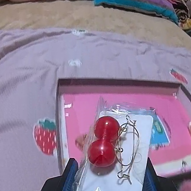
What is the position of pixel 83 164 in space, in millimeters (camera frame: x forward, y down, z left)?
(105, 42, 7)

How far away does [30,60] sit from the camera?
17.77 inches

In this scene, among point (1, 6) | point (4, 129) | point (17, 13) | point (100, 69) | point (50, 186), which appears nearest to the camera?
point (50, 186)

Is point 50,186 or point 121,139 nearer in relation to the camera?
point 50,186

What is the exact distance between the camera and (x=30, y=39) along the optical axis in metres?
0.537

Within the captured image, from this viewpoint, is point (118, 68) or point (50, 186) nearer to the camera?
point (50, 186)

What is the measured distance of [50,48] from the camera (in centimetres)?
51.7

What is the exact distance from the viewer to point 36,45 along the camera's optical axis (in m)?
0.522

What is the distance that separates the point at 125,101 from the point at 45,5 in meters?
0.896

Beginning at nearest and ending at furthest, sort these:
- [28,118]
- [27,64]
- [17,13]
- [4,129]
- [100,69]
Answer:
[4,129] → [28,118] → [27,64] → [100,69] → [17,13]

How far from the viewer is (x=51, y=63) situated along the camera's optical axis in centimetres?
45.3

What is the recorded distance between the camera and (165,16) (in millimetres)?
1166

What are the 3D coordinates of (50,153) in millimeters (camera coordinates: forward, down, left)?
(273, 90, 72)

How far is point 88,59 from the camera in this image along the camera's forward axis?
1.641 ft

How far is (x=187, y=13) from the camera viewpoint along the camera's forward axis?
149.9 cm

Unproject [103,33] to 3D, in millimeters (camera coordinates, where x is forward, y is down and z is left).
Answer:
(671, -238, -26)

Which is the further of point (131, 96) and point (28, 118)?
point (131, 96)

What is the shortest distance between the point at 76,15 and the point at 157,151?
78.5cm

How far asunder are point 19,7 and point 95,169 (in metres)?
1.136

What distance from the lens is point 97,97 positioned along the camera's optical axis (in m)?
0.393

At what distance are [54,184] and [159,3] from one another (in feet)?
4.390

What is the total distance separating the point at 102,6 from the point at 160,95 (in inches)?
35.15

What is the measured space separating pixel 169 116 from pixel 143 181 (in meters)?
0.314
